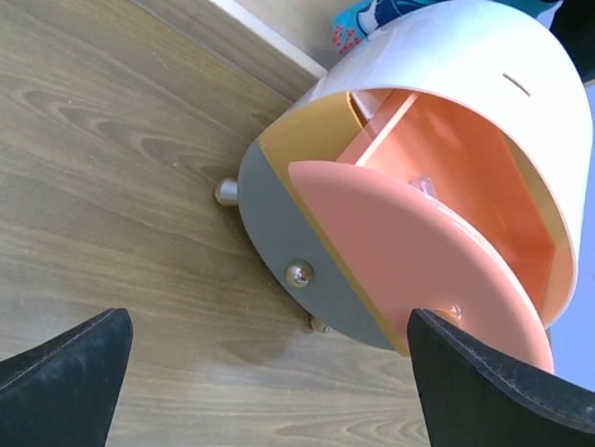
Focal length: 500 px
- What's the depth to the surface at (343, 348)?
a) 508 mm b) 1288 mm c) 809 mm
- a) 508 mm
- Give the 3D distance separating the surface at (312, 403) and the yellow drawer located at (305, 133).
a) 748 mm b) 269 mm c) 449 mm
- b) 269 mm
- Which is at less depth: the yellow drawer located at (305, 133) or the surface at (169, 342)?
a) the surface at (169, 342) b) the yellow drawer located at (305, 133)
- b) the yellow drawer located at (305, 133)
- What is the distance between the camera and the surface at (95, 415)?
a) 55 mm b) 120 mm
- b) 120 mm
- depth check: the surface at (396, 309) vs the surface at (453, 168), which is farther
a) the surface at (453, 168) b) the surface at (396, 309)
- a) the surface at (453, 168)
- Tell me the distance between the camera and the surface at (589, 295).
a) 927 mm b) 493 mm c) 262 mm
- a) 927 mm
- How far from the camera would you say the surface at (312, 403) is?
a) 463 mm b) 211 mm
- a) 463 mm
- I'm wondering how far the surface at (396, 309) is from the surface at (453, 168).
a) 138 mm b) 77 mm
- a) 138 mm
